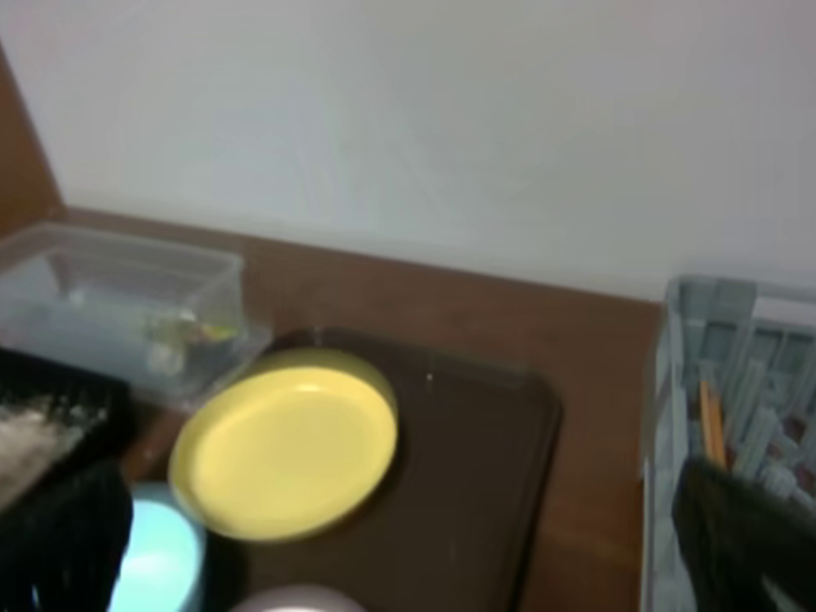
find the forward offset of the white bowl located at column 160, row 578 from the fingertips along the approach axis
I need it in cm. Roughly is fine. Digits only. 19
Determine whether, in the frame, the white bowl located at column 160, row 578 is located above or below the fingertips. below
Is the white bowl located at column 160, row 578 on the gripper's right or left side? left
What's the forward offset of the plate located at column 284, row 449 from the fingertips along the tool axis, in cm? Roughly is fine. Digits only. 31
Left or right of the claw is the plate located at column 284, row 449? left
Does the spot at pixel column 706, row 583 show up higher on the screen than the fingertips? no
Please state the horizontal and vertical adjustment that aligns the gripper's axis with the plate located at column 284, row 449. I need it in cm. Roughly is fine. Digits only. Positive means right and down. (-9, 24)
